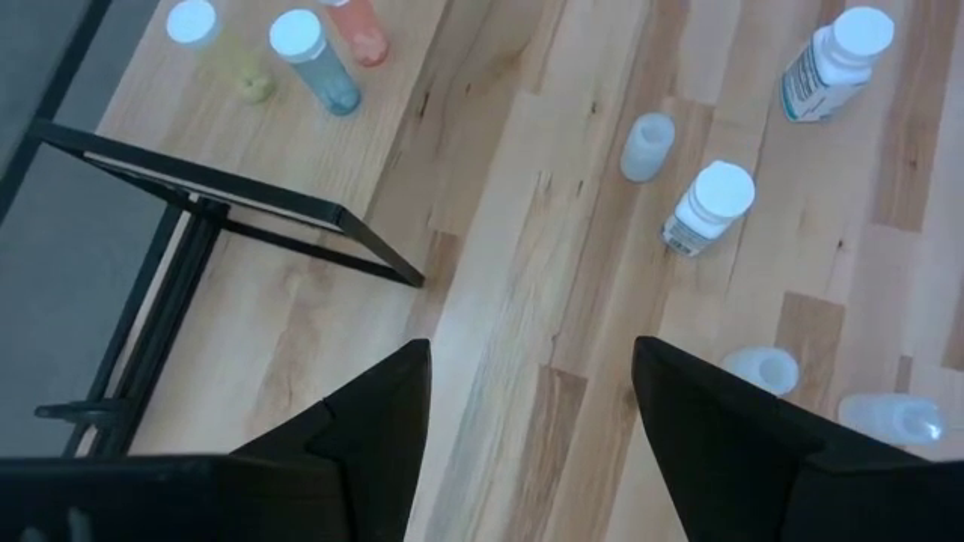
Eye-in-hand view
If the camera image is displayed rotated a half-turn, which side, right or left, would the pale blue bottle at column 298, row 44 be on relative to the white-capped medicine bottle at column 829, row 74?

Right

Which wording, farther from or closer to, turns 'the pale blue bottle at column 298, row 44 is ___ the lens than the white-capped medicine bottle at column 829, row 74' into a correct statement?

Closer to

Drawing a vertical line through the white-capped medicine bottle at column 829, row 74, how many of the pale blue bottle at column 298, row 44 and the white-capped medicine bottle at column 829, row 74 lie strictly to its right in the picture: one or none?

None

